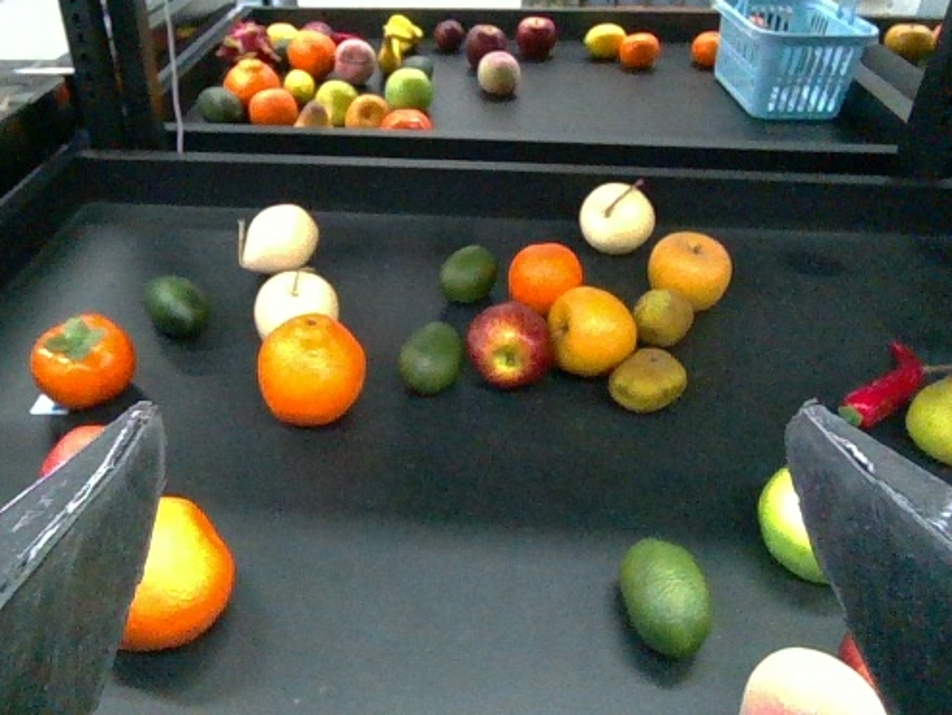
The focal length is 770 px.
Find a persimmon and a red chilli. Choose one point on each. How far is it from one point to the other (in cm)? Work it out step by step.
Persimmon: pixel (83, 357), depth ≈ 67.4 cm
Red chilli: pixel (885, 386), depth ≈ 69.5 cm
Offset across the image ≈ 72.2 cm
Depth offset = 69.5 - 67.4 = 2.1 cm
Distance = sqrt(offset across the image^2 + depth offset^2) = sqrt(72.2^2 + 2.1^2) = 72.2 cm
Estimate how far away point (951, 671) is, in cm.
7.4
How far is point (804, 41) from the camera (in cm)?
131.5
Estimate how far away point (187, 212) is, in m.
1.032
